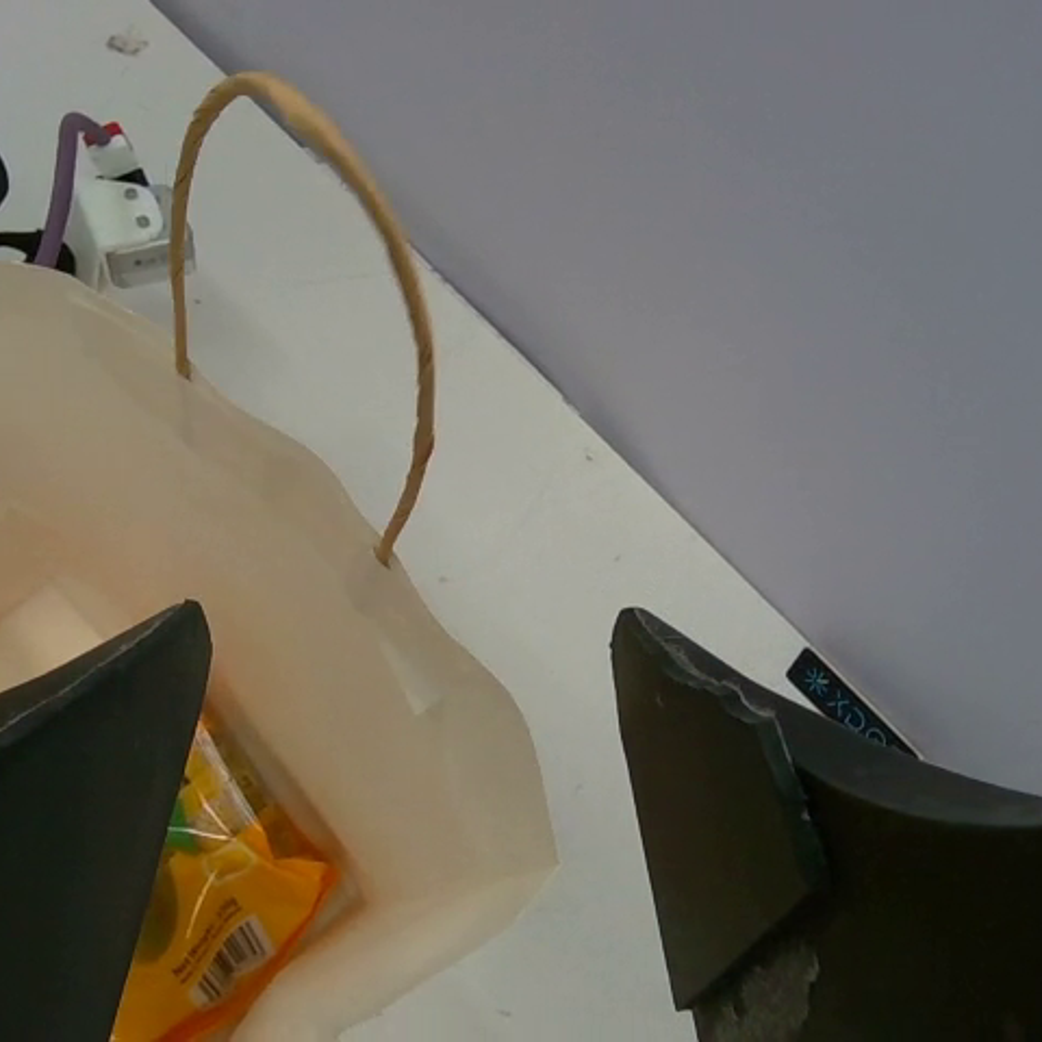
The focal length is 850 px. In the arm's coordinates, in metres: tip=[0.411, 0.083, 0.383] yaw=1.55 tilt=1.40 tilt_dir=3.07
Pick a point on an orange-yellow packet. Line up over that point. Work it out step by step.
Orange-yellow packet: pixel (244, 884)
Going straight down, the gripper lands at: (256, 859)
Offset right in the picture ≈ -0.005 m
Offset up in the picture ≈ -0.010 m
Picture right, in the arm's axes = (cos(yaw), sin(yaw)) = (cos(1.55), sin(1.55)) = (0.021, 1.000)
Picture up, in the arm's axes = (-sin(yaw), cos(yaw)) = (-1.000, 0.021)
Move = offset right * picture right + offset up * picture up = -0.005 * (0.021, 1.000) + (-0.010) * (-1.000, 0.021) = (0.010, -0.005) m
New position = tip + move = (0.411, 0.083) + (0.010, -0.005) = (0.421, 0.078) m
Length of the move = sqrt(0.010^2 + (-0.005)^2) = 0.011 m
Lined up before moving (within 0.02 m)? 0.011 < 0.02, so yes
